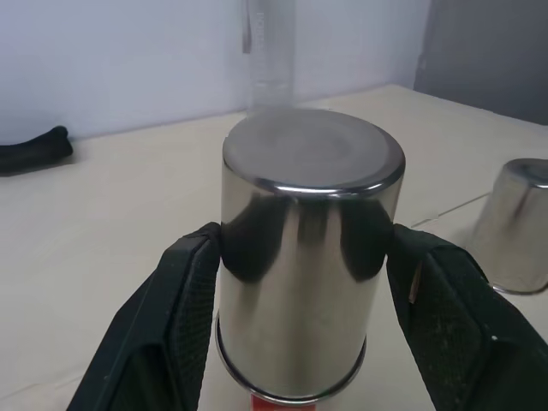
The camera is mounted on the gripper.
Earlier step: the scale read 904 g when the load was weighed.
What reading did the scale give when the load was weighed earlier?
904 g
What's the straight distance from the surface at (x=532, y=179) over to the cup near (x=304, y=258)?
0.201 metres
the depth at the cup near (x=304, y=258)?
0.082 metres
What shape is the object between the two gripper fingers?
A cylinder
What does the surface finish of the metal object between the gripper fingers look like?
It is smooth and shiny, with dark reflections of the gripper fingers on its side.
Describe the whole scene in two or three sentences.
Two black gripper fingers are on either side of a shiny silver metal cylinder above a pale, cream-coloured surface. Another silver metal object stands at the right edge, and a black object lies at the left. Behind them are a clear, upright object and a pale wall, with a darker grey area at the upper right.
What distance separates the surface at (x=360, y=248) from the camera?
0.084 metres
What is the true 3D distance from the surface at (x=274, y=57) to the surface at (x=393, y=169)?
0.524 metres
